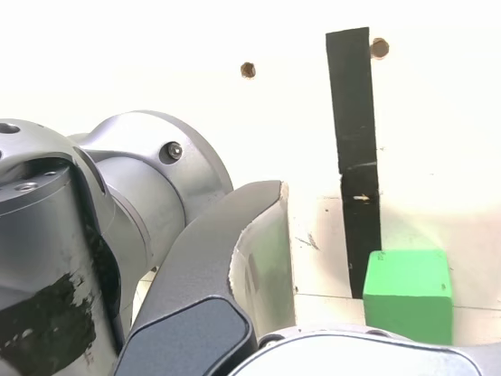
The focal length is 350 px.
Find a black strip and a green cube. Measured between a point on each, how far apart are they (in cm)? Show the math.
Black strip: at (351, 108), depth ≈ 17.0 cm
Green cube: at (408, 296), depth ≈ 16.1 cm
Gap in the image plane ≈ 9.2 cm
Depth gap = 17.0 - 16.1 = 0.9 cm
Distance = √(gap in the image plane² + depth gap²) = √(9.2² + 0.9²) = 9.2 cm
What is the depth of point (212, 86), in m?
0.186
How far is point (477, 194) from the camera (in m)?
0.170
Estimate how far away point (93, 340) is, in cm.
14.8
